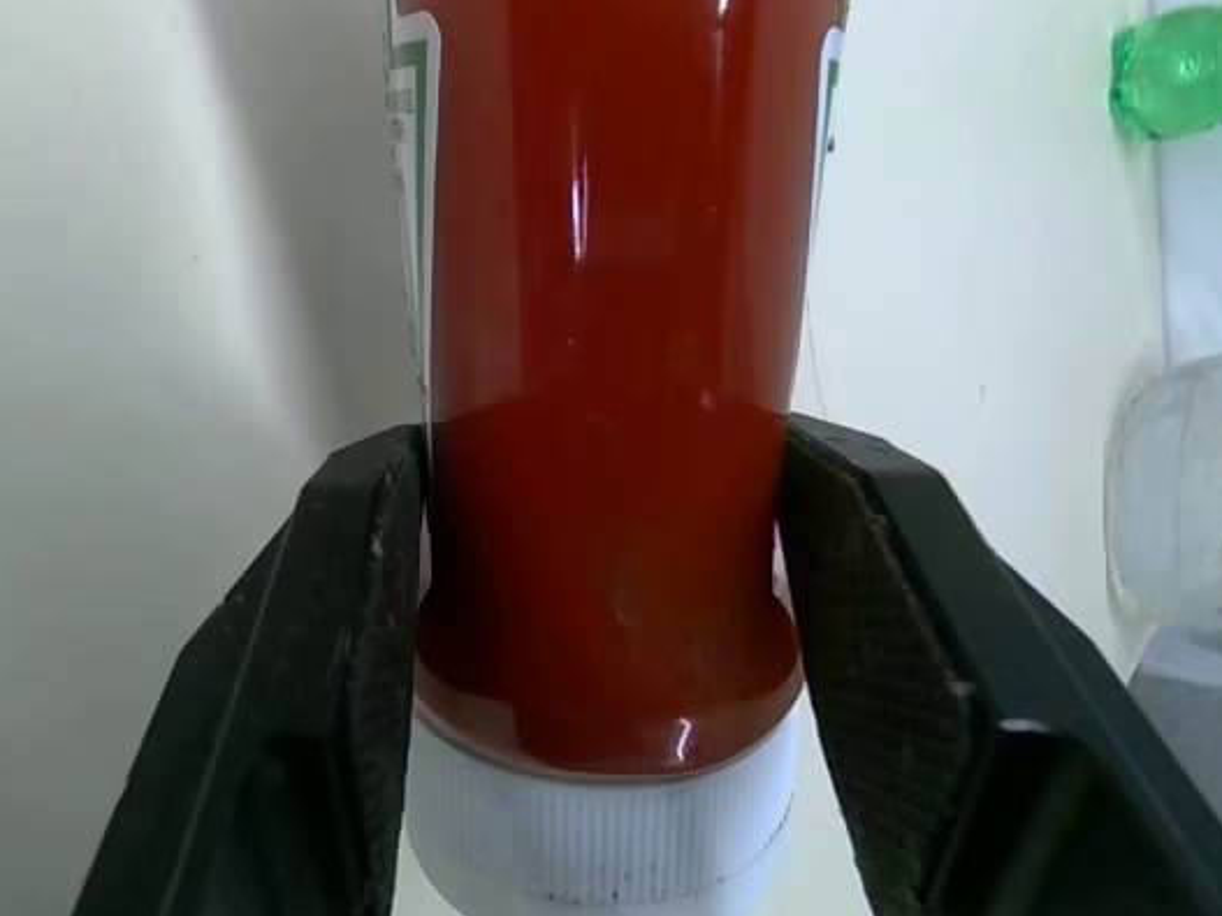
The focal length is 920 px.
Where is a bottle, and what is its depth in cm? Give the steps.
Pixel: (1179, 66)
Edge pixels: (1182, 10), (1182, 135)
Apparent span = 135 - 10 = 125 px
Real span ≈ 6.1 cm
Depth = focal length × real span / apparent span = 920 × 6.1 / 125 = 44.9 cm
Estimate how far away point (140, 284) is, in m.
0.116
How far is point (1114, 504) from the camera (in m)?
0.450
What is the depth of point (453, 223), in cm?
8.0
